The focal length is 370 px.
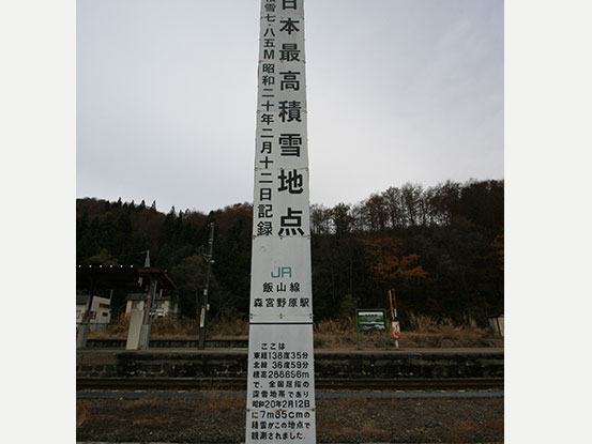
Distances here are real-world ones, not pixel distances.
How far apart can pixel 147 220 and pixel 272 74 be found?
50584 mm

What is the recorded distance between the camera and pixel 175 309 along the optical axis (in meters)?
30.6

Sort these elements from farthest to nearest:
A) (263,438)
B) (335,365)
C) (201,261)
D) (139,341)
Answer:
(201,261), (139,341), (335,365), (263,438)

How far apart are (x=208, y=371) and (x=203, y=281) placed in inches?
796

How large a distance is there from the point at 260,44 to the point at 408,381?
340 inches

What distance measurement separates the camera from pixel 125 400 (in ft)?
22.9

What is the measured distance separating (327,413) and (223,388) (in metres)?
3.16

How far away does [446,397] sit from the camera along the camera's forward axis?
7.36 m

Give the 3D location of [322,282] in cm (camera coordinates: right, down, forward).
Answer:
(240, 553, 3294)

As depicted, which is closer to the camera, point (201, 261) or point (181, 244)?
point (201, 261)

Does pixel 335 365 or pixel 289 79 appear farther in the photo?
pixel 335 365

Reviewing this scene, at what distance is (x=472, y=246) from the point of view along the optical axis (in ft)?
109

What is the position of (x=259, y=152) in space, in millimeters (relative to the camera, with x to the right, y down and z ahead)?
(-355, -672, 3574)

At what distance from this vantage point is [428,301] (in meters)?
32.0

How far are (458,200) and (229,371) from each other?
35.5m

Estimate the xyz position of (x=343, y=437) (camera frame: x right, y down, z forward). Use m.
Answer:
(0.60, 2.75, 4.60)

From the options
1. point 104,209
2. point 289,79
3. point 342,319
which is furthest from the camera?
point 104,209

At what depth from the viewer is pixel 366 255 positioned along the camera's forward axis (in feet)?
113

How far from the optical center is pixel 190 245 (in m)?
40.0

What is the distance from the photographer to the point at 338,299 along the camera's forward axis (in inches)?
1222

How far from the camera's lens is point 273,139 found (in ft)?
11.9

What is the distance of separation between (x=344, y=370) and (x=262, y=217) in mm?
8605

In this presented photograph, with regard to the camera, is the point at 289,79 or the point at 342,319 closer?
the point at 289,79
